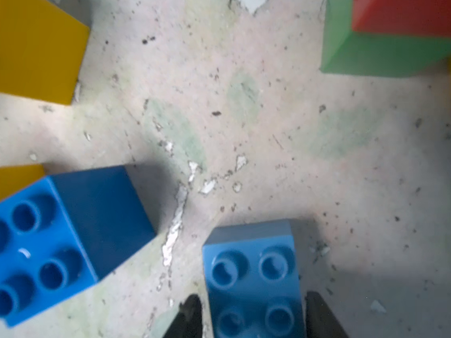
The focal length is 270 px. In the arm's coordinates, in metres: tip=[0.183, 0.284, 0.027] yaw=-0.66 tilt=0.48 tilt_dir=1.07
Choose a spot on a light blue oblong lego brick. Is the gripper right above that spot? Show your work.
Light blue oblong lego brick: pixel (254, 277)
Going straight down, the gripper lands at: (248, 305)
Gap right in the image: about 0.002 m
Gap up in the image: about 0.013 m
Image right, in the arm's axes = (cos(yaw), sin(yaw)) = (cos(-0.66), sin(-0.66)) = (0.790, -0.613)
Image up, in the arm's axes = (-sin(yaw), cos(yaw)) = (0.613, 0.790)
Move = gap right * image right + gap up * image up = 0.002 * (0.790, -0.613) + 0.013 * (0.613, 0.790) = (0.010, 0.009) m
New position = tip + move = (0.183, 0.284) + (0.010, 0.009) = (0.193, 0.293) m
Distance to move = sqrt(0.010^2 + 0.009^2) = 0.013 m
Lined up (within 0.02 m)? 0.013 < 0.02, so yes
